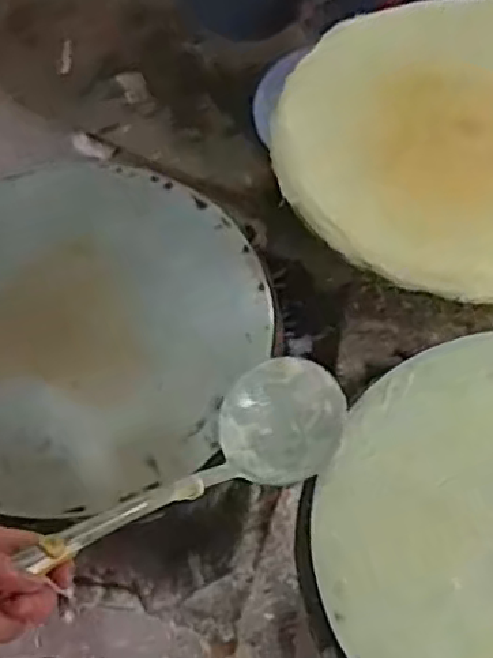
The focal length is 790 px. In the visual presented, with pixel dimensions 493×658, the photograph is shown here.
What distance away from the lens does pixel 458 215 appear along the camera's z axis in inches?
33.14

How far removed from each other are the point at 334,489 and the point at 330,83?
0.45 meters

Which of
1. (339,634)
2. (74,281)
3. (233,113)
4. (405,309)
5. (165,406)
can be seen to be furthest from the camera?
(233,113)

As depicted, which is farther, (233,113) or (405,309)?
(233,113)

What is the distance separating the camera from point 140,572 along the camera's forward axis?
0.96m

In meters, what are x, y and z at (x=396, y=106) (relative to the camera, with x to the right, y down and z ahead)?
(0.154, -0.222, 0.872)

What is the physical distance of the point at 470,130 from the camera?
2.796ft

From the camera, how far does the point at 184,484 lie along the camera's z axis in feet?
1.75

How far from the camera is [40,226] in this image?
87.2cm

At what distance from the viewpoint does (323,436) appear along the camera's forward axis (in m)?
0.59

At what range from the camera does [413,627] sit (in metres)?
0.62

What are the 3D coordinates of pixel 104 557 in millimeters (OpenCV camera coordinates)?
(-171, 275, 919)

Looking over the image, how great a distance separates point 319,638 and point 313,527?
3.69 inches

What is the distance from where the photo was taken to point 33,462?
71.3 centimetres

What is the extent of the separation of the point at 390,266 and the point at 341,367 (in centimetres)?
37.5

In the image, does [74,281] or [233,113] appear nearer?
[74,281]

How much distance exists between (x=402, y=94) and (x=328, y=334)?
903 millimetres

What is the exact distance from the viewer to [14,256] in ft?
2.84

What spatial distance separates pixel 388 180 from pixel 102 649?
3.182 ft

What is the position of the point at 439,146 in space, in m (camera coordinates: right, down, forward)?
(0.194, -0.179, 0.854)

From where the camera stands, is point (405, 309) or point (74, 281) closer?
point (74, 281)

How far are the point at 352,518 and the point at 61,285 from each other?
1.284 ft

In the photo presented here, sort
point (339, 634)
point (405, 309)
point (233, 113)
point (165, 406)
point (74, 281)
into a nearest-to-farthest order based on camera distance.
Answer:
point (339, 634), point (165, 406), point (74, 281), point (405, 309), point (233, 113)
